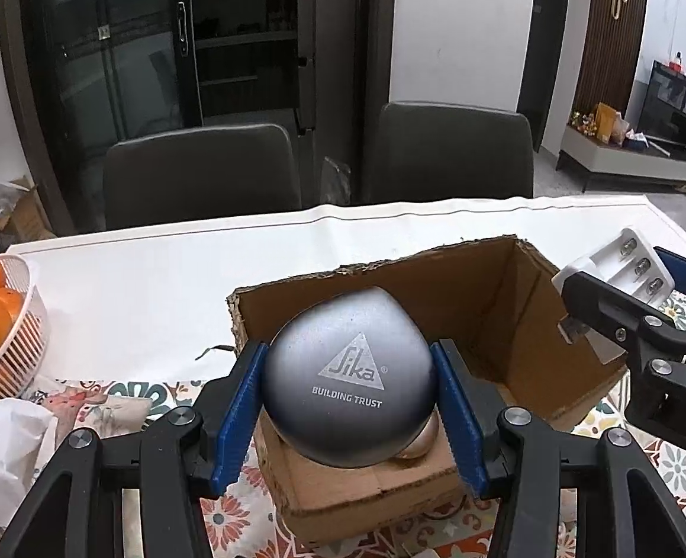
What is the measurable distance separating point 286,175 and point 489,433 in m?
0.57

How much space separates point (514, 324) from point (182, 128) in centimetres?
141.8

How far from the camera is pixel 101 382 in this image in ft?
1.06

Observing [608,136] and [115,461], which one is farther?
[608,136]

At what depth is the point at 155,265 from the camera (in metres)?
0.47

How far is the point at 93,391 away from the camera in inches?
12.41

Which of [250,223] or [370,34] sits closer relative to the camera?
[250,223]

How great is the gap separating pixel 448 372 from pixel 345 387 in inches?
1.15

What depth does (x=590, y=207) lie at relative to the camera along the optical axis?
1.989ft

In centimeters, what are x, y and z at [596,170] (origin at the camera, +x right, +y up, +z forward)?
(177.8, 72.7, 201.7)

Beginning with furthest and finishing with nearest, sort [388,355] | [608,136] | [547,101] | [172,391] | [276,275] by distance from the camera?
[547,101]
[608,136]
[276,275]
[172,391]
[388,355]

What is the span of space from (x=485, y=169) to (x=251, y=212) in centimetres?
50.5

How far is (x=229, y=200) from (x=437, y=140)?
0.44m

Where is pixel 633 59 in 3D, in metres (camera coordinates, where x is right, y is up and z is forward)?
(2.316, 1.689, 1.781)

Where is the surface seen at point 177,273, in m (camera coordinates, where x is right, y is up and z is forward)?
(-0.223, 0.005, 0.456)

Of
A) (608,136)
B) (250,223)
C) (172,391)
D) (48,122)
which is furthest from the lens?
(608,136)

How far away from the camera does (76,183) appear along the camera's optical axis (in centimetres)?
132.5

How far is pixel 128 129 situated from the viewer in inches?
48.50

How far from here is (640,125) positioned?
2.12m

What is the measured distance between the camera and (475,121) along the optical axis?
0.70 m

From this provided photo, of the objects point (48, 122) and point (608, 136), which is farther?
point (608, 136)

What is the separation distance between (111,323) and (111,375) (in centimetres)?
8.0

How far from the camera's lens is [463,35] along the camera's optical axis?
1082 mm
